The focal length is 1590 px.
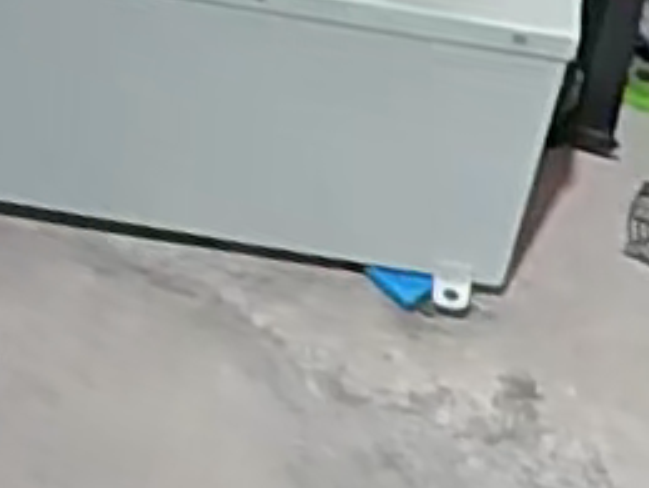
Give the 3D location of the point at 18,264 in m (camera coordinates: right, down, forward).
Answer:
(-0.178, 0.012, 0.922)

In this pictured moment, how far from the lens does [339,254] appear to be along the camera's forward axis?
2.947 ft

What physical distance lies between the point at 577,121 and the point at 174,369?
29.8 centimetres

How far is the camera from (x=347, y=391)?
86.9 centimetres

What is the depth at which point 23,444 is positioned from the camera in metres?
0.84

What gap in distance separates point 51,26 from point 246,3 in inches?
4.23

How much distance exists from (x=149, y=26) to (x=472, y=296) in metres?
0.24

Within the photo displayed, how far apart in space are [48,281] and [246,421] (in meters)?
0.15

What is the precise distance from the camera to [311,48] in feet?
2.60

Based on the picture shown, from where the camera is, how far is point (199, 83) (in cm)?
82.1

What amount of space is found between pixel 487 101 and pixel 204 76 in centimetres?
14.5

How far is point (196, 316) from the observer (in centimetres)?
90.2

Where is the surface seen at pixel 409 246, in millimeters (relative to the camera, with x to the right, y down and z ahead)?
(47, 1, 888)

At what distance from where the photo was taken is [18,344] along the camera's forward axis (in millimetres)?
890

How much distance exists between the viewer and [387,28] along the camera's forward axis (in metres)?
0.78

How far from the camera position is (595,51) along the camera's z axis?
3.323 ft

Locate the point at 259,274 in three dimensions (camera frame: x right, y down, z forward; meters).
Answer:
(-0.038, 0.018, 0.934)
